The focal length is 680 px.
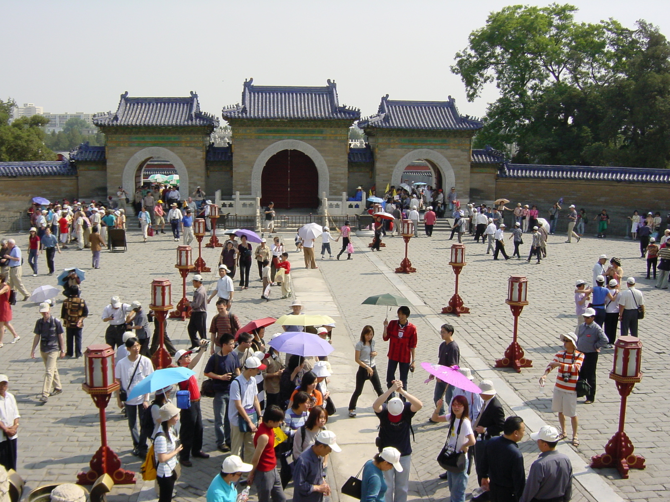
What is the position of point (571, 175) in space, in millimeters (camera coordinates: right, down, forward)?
(11333, -3617, 32781)

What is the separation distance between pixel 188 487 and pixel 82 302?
5.18 m

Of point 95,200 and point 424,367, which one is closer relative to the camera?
point 424,367

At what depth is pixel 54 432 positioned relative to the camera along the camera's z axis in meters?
9.09

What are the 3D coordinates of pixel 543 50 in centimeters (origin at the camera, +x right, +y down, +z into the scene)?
(1203, -1157, 3947)

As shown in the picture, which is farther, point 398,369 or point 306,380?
point 398,369

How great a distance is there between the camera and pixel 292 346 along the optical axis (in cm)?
865

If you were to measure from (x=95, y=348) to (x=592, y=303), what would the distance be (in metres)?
9.00

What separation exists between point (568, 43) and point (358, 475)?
3895cm

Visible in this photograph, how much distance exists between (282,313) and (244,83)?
66.8 feet

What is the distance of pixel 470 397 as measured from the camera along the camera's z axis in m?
8.26

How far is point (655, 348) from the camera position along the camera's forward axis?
13094 mm

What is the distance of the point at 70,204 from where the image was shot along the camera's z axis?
31203 mm

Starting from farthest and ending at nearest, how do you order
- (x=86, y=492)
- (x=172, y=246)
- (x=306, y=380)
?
1. (x=172, y=246)
2. (x=306, y=380)
3. (x=86, y=492)

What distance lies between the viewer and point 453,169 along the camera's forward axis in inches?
1299

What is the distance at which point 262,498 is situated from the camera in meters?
6.77

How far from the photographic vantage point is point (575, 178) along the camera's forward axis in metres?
32.7

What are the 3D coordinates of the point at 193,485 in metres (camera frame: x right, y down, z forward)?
(-1.60, 2.66, 7.75)

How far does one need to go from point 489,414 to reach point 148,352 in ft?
18.9

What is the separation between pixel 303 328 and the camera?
1080cm

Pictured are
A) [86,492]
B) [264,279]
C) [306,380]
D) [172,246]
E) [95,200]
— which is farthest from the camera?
[95,200]

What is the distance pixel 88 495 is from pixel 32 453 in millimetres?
1585

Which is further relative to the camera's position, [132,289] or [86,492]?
[132,289]
